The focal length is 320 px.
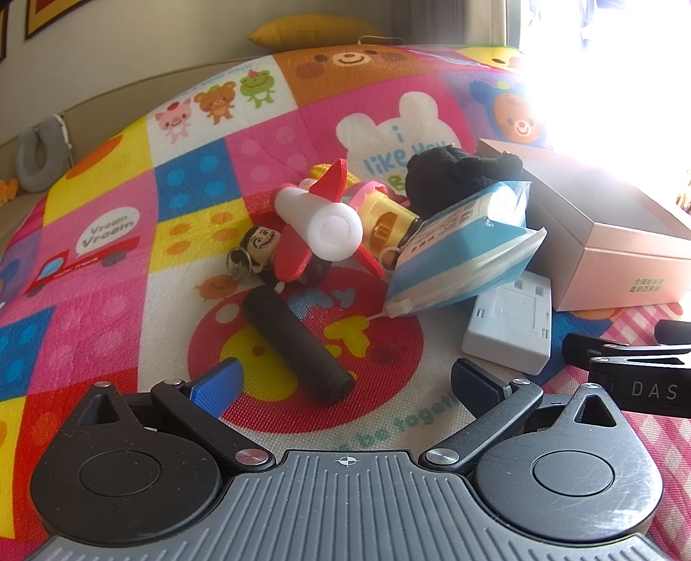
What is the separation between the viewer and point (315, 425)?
0.129 meters

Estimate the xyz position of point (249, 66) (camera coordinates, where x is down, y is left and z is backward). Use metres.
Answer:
(-0.306, 0.135, -0.360)

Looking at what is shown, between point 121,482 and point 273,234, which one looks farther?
point 273,234

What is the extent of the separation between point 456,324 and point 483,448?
0.386ft

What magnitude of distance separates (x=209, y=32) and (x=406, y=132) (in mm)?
1053

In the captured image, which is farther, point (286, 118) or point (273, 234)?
point (286, 118)

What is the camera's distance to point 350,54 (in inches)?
14.41

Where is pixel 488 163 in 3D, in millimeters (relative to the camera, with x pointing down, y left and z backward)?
(-88, -103, -206)

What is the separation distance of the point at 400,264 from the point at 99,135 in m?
1.233

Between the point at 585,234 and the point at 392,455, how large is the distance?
0.597ft

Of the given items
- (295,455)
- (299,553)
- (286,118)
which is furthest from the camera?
(286,118)

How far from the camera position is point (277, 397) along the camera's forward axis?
5.50 inches

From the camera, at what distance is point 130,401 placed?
0.080 metres

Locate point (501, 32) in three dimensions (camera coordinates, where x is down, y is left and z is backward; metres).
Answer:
(-0.550, -0.338, -0.477)

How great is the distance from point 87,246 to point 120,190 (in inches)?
3.45

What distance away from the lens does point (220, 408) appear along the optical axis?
11.3 centimetres

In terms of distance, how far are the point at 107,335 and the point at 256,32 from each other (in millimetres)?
958

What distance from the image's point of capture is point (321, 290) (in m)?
0.200

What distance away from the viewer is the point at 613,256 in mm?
162

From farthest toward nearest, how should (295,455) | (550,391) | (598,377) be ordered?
1. (550,391)
2. (598,377)
3. (295,455)

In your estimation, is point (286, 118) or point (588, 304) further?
point (286, 118)

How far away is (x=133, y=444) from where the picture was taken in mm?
54

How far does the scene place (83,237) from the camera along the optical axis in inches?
11.03
